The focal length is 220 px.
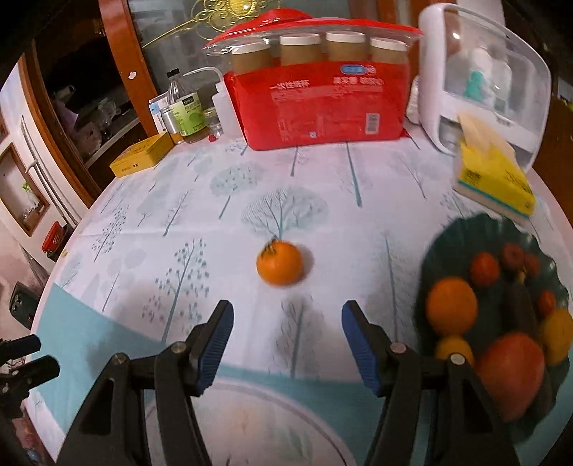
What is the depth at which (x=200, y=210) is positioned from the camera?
0.279m

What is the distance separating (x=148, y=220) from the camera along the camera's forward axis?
29.3 cm

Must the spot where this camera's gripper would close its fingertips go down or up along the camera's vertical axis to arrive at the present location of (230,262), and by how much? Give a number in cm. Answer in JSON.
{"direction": "up", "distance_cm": 2.0}

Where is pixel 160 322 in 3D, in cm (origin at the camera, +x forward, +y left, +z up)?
(18.6, 12.9, -7.7)

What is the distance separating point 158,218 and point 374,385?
13.10 inches

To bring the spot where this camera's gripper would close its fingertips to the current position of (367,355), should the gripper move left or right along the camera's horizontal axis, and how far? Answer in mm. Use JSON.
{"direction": "right", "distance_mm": 32}

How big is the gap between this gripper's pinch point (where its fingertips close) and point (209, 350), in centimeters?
6.1

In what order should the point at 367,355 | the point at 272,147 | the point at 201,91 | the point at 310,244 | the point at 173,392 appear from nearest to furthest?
the point at 173,392
the point at 367,355
the point at 310,244
the point at 272,147
the point at 201,91

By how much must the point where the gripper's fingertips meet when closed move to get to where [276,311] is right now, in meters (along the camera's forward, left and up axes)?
(0.050, 0.010, -0.018)

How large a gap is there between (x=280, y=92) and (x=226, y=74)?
8.9 centimetres

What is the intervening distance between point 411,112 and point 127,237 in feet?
1.999

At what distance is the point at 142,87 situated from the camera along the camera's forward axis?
1.308 feet

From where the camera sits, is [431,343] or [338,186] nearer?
[431,343]

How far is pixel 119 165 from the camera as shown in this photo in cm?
42.6

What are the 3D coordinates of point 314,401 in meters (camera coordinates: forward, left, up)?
(0.130, -0.020, -0.113)

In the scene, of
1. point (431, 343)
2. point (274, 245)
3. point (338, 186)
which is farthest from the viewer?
point (338, 186)

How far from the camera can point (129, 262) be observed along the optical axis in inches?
9.64

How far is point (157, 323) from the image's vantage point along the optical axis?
18.6 cm

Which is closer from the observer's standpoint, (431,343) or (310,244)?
(431,343)

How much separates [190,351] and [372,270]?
0.163 meters

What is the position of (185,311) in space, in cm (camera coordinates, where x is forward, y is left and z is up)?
(19.1, 9.9, -6.3)

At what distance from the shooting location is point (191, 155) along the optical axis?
40.8cm

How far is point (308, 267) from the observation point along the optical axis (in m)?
0.200

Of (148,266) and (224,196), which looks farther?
(224,196)

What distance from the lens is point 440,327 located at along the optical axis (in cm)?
11.7

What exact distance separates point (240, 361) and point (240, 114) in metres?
0.334

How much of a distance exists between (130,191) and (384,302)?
501 mm
